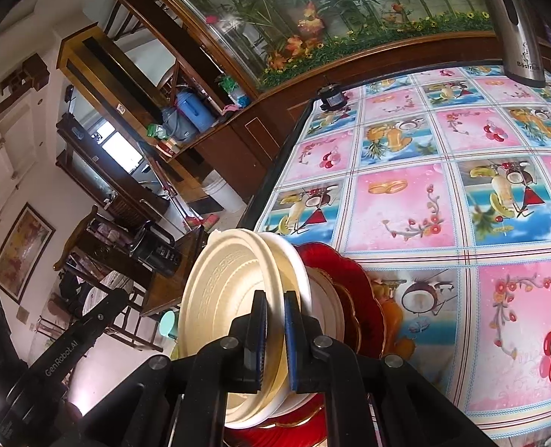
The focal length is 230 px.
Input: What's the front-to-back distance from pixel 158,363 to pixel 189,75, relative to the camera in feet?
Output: 4.1
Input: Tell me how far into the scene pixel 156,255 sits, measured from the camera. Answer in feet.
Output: 3.2
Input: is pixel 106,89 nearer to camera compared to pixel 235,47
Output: No
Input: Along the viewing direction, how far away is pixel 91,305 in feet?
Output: 4.3
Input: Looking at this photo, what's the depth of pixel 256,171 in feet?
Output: 5.5
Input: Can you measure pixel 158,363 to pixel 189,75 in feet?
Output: 5.8
